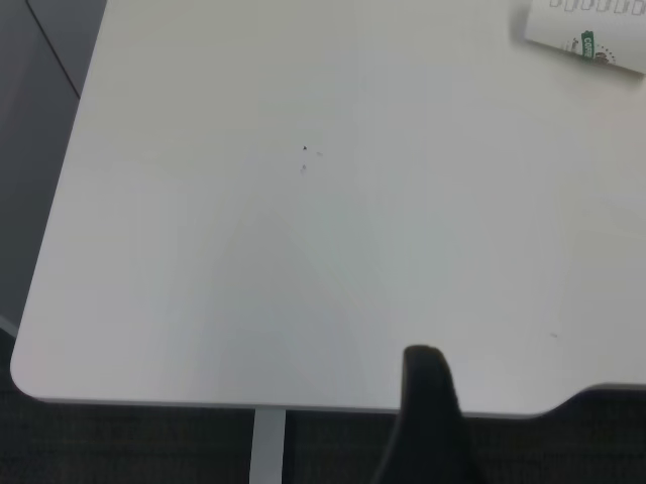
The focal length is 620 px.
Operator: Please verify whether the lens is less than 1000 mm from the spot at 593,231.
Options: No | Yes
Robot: Yes
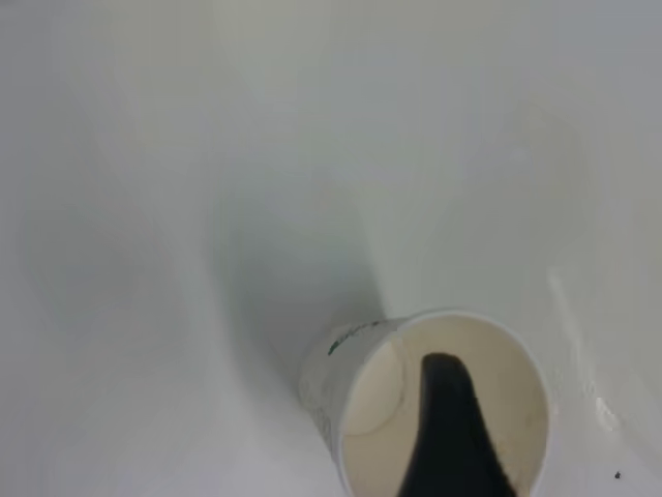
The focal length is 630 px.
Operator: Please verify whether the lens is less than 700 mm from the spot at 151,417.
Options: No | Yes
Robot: Yes
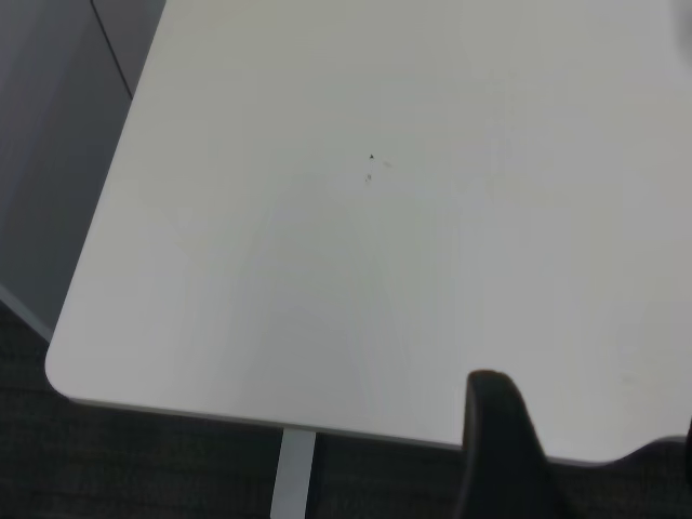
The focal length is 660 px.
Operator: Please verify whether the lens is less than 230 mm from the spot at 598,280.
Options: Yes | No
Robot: No
